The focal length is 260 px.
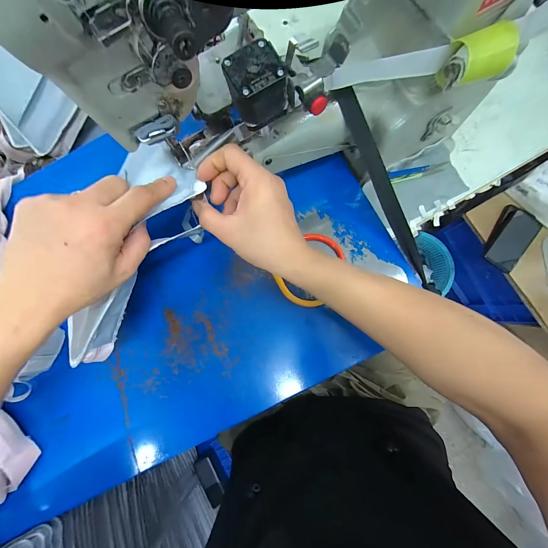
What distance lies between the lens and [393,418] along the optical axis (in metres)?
0.437

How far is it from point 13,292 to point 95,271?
54 millimetres

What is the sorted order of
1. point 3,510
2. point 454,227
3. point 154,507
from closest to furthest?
1. point 3,510
2. point 154,507
3. point 454,227

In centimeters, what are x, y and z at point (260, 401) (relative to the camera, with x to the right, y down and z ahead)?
(-2.0, 19.0, 38.3)

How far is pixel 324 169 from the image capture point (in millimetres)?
461

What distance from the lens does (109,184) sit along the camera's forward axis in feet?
0.725

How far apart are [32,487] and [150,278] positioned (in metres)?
0.356

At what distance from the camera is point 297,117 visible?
0.972 feet

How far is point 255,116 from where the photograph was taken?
0.739 ft

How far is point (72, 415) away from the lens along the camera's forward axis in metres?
0.402

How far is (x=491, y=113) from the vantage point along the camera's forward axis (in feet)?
1.491

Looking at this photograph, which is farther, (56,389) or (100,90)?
(56,389)

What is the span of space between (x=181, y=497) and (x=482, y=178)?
966mm

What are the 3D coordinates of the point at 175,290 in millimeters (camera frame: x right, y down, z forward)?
(-155, 25, 402)

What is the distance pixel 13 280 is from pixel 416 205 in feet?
1.713

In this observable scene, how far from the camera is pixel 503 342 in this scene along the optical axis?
8.25 inches

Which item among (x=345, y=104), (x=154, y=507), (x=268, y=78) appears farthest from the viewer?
(x=154, y=507)

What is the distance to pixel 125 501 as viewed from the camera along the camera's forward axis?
0.506 metres

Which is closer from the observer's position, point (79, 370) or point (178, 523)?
point (79, 370)

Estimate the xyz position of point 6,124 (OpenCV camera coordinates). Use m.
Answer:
(-0.609, -0.340, 0.584)

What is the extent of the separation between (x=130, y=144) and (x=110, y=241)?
0.268 feet

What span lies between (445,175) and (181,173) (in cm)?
44.2

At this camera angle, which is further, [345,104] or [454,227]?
[454,227]
